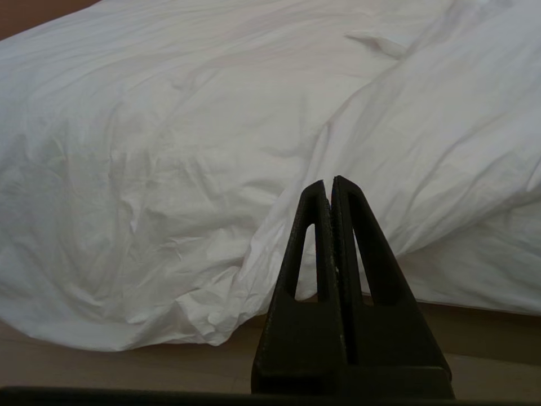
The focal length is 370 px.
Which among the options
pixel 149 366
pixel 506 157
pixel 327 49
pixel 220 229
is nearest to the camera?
pixel 506 157

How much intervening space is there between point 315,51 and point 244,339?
666 mm

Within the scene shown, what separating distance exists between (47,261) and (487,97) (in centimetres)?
71.7

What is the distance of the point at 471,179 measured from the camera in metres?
0.399

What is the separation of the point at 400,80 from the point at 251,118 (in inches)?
8.14

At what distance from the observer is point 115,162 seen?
555mm

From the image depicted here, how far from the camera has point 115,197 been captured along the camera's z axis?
0.561 metres

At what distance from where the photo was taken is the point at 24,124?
0.593 meters

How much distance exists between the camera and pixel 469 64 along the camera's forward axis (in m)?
0.441

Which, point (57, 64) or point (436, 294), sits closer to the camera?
point (436, 294)

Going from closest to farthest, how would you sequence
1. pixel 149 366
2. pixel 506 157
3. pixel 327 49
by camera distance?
pixel 506 157
pixel 327 49
pixel 149 366

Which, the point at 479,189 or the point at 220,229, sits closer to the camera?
the point at 479,189

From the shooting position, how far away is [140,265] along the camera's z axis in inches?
22.00

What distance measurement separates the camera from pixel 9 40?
0.778 m

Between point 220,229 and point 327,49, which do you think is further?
point 327,49

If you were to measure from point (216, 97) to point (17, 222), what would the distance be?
399 millimetres

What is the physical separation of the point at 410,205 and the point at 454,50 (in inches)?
8.72

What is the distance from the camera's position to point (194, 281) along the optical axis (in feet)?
1.682

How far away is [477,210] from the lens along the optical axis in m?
0.413

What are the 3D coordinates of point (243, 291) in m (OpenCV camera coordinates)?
(-0.031, 0.106, 0.446)

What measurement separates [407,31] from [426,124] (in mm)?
341

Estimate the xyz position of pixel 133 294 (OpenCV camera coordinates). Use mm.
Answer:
(-209, 141, 580)

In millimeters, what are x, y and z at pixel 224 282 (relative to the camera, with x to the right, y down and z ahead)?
(-60, 105, 490)
